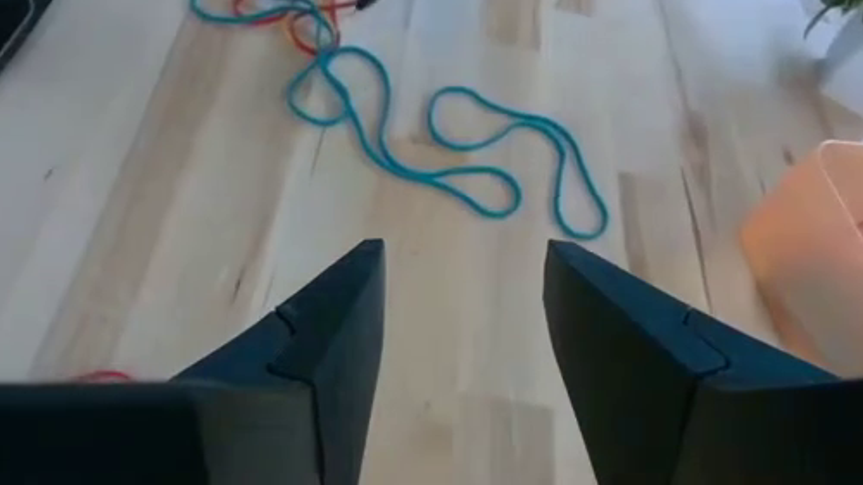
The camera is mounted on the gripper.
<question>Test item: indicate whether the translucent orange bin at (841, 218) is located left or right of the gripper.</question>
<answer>right</answer>
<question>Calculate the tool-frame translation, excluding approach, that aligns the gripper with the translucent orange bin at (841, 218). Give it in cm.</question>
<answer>right 17.8 / down 5.1</answer>
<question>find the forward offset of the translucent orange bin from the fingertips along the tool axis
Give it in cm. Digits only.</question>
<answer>13.2</answer>
